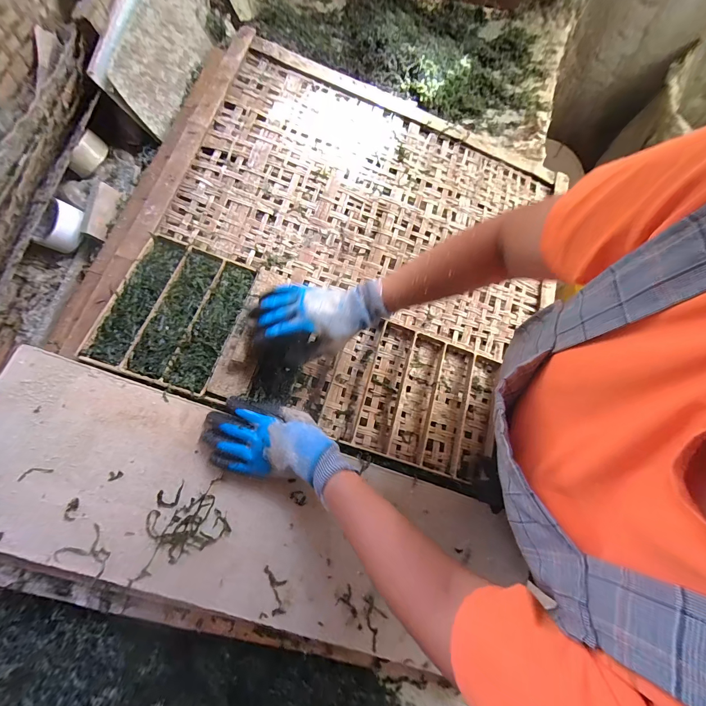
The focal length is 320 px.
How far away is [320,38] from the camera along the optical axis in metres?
0.801

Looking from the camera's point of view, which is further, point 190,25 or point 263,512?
point 190,25

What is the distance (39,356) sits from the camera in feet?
1.454

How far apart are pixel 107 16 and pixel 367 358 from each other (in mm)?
684

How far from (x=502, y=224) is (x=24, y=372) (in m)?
0.634

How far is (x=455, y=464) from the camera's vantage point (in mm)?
539

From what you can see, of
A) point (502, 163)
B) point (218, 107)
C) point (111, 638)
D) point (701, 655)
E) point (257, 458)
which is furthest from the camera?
point (502, 163)

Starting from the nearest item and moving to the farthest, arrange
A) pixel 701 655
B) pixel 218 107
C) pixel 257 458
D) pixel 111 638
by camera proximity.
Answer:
1. pixel 701 655
2. pixel 257 458
3. pixel 111 638
4. pixel 218 107

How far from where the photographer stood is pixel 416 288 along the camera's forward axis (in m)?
0.416

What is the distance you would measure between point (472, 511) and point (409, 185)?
614mm

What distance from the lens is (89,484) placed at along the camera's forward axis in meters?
0.428

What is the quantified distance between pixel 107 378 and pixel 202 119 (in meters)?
0.488

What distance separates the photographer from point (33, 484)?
16.34 inches

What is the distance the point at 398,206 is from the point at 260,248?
0.285 metres

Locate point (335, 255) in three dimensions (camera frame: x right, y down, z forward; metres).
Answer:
(-0.033, -0.187, 0.614)

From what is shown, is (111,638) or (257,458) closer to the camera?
(257,458)

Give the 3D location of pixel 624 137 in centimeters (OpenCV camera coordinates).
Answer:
(103.0, -81.8, 121.4)

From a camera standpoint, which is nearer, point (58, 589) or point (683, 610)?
point (683, 610)

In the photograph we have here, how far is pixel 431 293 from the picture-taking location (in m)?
0.417

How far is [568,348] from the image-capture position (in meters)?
0.235

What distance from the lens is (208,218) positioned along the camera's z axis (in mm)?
571

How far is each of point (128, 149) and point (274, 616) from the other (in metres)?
0.852

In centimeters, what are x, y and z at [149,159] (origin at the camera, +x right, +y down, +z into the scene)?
(-39.5, -37.5, 62.0)
